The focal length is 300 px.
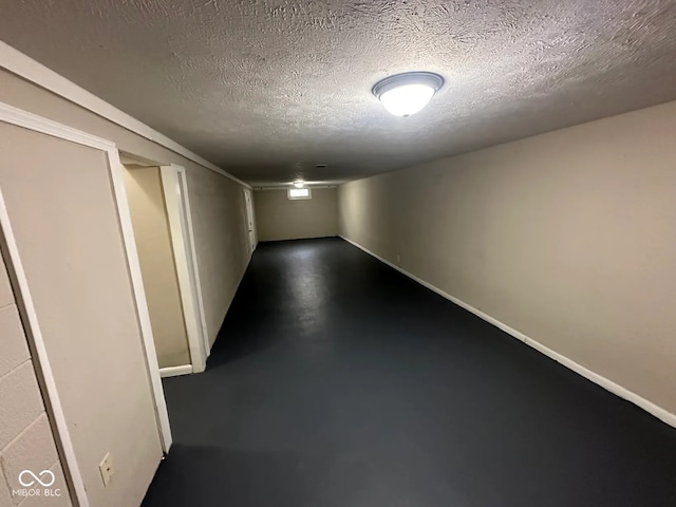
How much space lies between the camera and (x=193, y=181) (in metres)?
3.03

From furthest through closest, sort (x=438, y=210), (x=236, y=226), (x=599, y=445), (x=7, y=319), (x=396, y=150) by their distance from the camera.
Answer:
(x=236, y=226) → (x=438, y=210) → (x=396, y=150) → (x=599, y=445) → (x=7, y=319)

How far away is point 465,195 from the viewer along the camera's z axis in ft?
12.5

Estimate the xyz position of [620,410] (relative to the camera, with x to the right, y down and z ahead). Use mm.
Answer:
(1934, 1074, 2033)

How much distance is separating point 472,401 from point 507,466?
55cm

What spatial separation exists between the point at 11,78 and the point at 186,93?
0.56 m

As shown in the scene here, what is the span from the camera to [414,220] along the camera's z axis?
206 inches

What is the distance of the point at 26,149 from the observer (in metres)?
0.99

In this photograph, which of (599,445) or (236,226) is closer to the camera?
(599,445)

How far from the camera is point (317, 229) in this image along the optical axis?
438 inches

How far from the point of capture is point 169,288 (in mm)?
2594

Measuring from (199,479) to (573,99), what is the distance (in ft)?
9.81

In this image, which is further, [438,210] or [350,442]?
[438,210]

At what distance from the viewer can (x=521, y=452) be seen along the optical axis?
5.69ft

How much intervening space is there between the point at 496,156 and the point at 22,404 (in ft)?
12.6

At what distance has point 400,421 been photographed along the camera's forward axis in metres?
2.04

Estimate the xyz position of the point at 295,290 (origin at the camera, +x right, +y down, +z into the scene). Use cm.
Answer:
(-72, 63, 501)

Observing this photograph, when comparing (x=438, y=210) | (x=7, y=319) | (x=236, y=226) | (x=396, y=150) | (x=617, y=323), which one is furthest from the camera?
(x=236, y=226)

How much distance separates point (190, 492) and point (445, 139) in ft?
10.4

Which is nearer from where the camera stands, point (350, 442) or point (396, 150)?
point (350, 442)

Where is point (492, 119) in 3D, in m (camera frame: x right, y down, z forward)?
(1.06, -0.92, 2.04)

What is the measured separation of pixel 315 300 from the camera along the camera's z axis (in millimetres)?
4488

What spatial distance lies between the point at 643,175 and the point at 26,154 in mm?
3213
